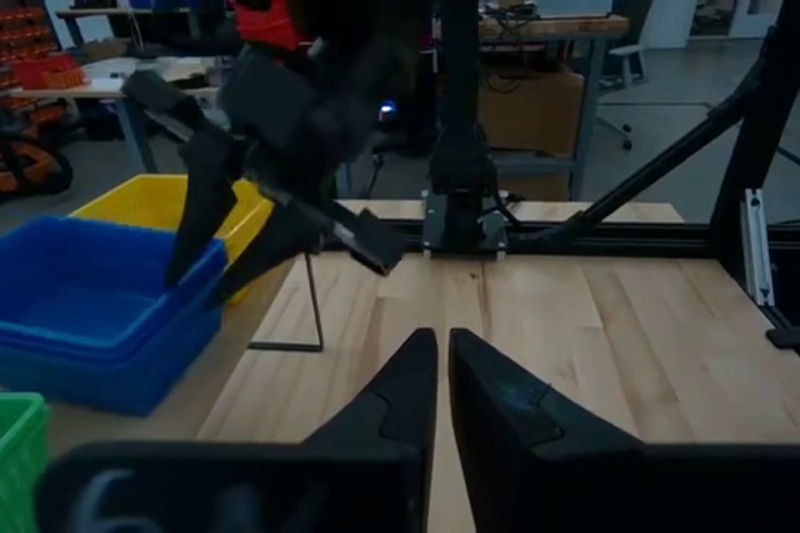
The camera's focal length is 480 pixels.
### Looking at the gripper, is the yellow basket at (142, 202) off to its left or its right?
Pretty sure it's left.

### Sideways move to line up with the blue basket at (57, 290), please.
I'd say 10.9 in left.

### how far till the fingertips are even with the blue basket at (57, 290)
About 9.4 in, forward only.

